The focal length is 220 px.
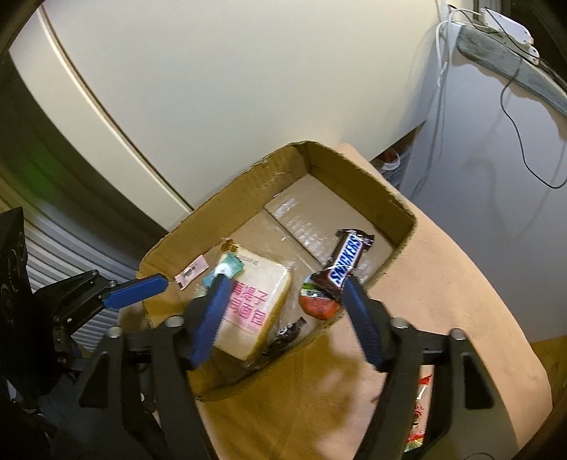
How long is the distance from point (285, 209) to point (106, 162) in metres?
0.212

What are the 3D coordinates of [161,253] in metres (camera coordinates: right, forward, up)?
(-0.145, 0.223, -0.034)

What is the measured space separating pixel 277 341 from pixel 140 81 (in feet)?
0.860

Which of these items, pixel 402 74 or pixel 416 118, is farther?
pixel 416 118

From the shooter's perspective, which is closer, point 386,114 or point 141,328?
point 141,328

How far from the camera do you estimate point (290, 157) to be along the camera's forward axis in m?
0.259

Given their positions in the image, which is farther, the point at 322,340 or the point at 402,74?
the point at 402,74

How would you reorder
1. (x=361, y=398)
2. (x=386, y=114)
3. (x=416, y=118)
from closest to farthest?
1. (x=361, y=398)
2. (x=386, y=114)
3. (x=416, y=118)

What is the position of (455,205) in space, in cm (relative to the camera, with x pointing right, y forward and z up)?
(57.7, 57.0, 6.5)

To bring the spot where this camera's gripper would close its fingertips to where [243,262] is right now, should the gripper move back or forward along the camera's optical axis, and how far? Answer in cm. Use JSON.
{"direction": "forward", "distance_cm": 7.8}

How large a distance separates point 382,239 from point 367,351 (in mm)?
175

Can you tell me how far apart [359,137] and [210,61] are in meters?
0.305

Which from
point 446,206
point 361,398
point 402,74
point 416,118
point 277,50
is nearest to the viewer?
point 361,398

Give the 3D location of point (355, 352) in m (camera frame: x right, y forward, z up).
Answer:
(0.070, 0.182, -0.127)

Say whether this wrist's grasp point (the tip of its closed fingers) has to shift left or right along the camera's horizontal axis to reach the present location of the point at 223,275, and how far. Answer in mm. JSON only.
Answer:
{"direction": "left", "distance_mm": 34}

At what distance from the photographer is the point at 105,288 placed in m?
0.124

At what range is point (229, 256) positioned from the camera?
21.1 cm

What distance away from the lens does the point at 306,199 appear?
0.892 feet

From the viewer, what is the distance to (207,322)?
79mm

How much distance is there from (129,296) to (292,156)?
231 mm

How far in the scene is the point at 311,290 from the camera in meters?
0.198

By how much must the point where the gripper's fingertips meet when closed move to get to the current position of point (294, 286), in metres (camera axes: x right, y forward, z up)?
(0.008, 0.096, -0.029)

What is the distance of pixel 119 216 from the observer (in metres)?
0.315

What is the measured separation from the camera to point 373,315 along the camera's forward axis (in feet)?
0.264

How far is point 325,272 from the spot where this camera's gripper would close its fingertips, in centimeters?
7.5

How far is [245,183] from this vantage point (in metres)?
0.246

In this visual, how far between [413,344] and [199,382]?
0.635 ft
